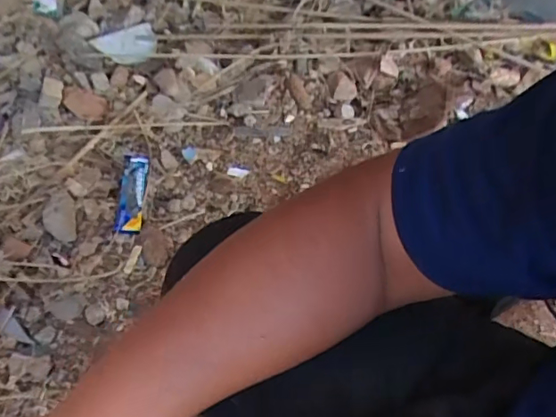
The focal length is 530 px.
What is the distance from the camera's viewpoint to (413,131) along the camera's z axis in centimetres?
115.4

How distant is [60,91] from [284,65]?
0.507 metres

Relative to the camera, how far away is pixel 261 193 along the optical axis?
1.044 m

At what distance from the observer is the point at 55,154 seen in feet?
3.504

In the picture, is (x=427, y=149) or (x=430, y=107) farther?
(x=430, y=107)

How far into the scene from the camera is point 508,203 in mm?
278

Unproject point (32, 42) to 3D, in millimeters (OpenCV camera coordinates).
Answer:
(-634, -429, 1371)

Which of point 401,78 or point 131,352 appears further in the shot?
point 401,78

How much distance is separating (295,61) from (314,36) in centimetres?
10.3

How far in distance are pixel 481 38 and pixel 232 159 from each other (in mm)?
678

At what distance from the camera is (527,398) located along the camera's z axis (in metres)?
0.314

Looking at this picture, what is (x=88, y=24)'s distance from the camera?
4.707ft

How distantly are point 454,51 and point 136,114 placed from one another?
29.75 inches

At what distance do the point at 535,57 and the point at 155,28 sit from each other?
3.194 ft

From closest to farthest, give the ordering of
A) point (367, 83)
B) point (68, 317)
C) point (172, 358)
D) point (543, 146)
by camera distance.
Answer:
point (543, 146)
point (172, 358)
point (68, 317)
point (367, 83)

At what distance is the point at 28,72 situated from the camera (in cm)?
123.2

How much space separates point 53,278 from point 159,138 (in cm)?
39.1

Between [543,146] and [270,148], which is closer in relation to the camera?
[543,146]

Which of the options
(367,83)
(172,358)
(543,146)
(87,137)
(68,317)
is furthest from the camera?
(367,83)

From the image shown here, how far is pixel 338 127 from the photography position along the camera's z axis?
1.155m

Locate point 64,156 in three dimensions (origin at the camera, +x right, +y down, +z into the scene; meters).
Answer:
(-0.429, -0.105, 1.067)

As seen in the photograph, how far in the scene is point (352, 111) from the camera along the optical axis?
1.192 m

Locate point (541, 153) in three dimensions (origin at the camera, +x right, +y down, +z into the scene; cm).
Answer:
(13.2, -2.8, 26.7)
